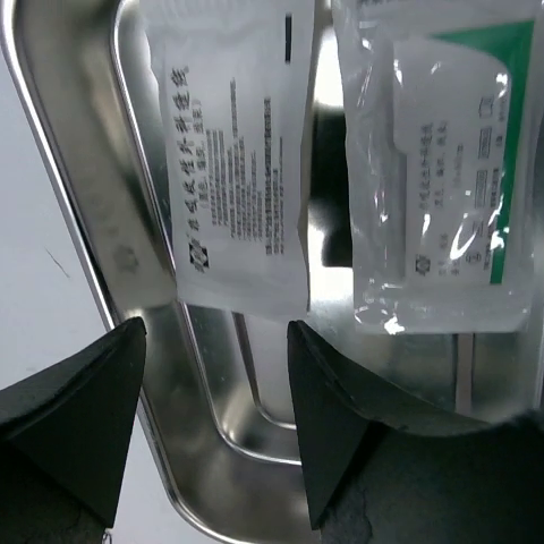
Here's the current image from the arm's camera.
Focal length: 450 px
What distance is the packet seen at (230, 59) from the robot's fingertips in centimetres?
9cm

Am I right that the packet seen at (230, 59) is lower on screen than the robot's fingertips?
no

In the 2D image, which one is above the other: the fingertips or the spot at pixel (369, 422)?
the fingertips

